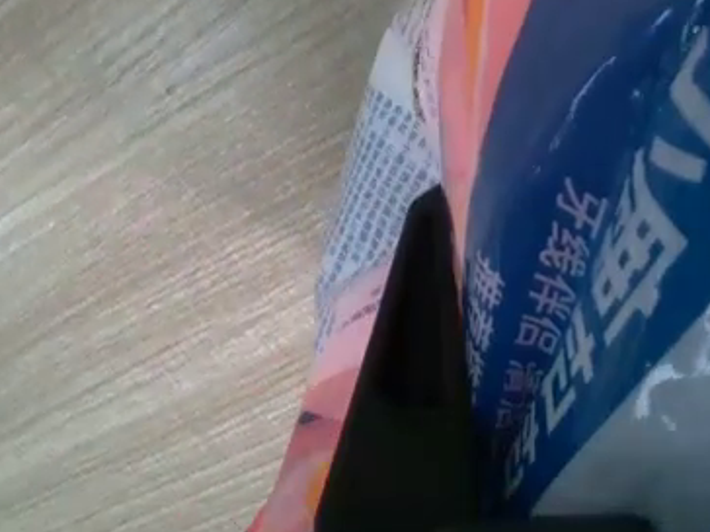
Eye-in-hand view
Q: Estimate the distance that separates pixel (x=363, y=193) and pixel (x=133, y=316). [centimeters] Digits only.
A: 12.5
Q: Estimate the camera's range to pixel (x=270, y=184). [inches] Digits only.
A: 8.2
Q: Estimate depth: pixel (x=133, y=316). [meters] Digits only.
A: 0.240
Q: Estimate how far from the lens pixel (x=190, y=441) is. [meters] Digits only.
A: 0.253
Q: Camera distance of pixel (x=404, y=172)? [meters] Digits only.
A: 0.134
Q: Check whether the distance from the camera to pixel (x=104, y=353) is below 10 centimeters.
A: No
